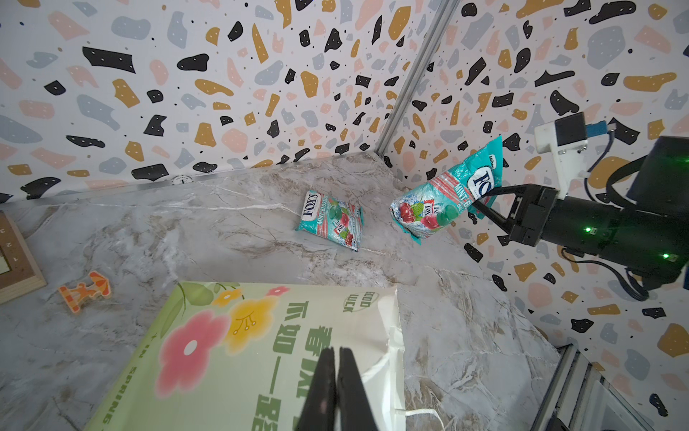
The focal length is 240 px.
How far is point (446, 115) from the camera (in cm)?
68.3
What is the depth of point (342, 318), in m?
0.181
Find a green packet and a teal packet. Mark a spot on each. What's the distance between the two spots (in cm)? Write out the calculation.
Green packet: pixel (219, 370), depth ~ 16.9 cm
Teal packet: pixel (331, 217), depth ~ 52.7 cm
Gap across the image ~ 13.0 cm
Depth gap = 52.7 - 16.9 = 35.8 cm
Total distance = sqrt(gap across the image**2 + depth gap**2) = sqrt(13.0**2 + 35.8**2) = 38.1 cm
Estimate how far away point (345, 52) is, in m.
0.548
